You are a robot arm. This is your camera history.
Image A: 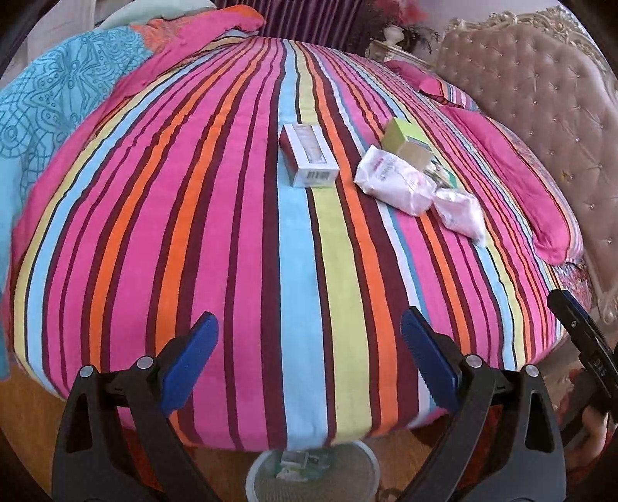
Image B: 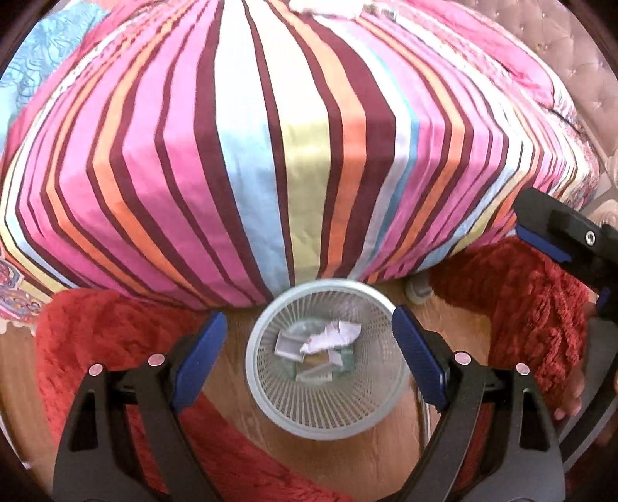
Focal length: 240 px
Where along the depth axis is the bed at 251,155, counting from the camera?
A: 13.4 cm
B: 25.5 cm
A: 13.4 cm
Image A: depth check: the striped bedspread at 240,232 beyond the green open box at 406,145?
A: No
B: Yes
A: No
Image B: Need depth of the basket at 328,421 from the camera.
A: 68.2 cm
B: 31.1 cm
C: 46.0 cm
B: 31.1 cm
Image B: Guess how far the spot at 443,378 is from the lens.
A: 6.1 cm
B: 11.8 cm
A: 6.1 cm
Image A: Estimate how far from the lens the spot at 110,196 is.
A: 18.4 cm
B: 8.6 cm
A: 18.4 cm
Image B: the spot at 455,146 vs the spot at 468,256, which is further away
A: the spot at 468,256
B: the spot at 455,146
A: the spot at 468,256
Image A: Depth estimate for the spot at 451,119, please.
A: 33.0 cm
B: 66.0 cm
B: 66.0 cm
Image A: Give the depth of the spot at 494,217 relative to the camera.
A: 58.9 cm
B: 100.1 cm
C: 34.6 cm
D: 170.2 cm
C: 34.6 cm
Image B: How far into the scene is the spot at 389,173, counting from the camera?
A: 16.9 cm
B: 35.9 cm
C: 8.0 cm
A: 16.9 cm
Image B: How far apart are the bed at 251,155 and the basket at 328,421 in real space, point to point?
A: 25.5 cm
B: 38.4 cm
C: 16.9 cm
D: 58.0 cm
B: 38.4 cm
